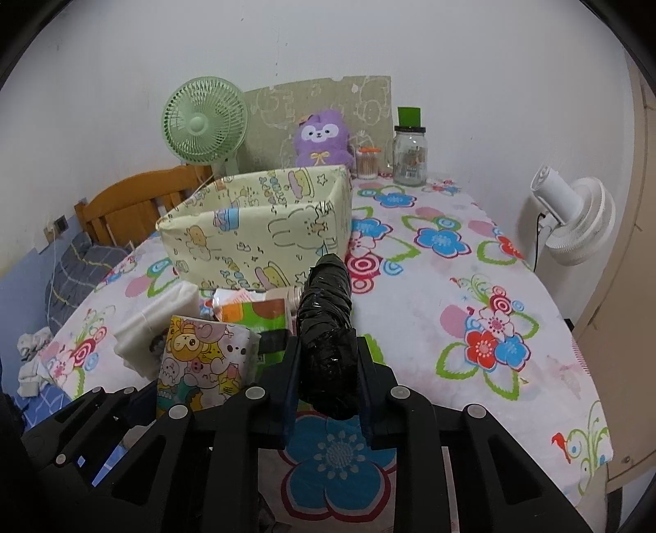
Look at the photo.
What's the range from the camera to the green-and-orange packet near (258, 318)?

Approx. 18.3 cm.

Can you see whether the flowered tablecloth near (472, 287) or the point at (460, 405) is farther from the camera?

The flowered tablecloth near (472, 287).

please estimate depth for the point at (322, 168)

Approx. 31.5 cm.

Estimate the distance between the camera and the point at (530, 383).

Approx. 14.1 cm.

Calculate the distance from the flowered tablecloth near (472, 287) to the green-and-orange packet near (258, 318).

Approx. 21.7 cm.

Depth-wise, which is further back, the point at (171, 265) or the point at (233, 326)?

The point at (171, 265).

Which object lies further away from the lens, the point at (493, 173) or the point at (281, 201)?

The point at (493, 173).

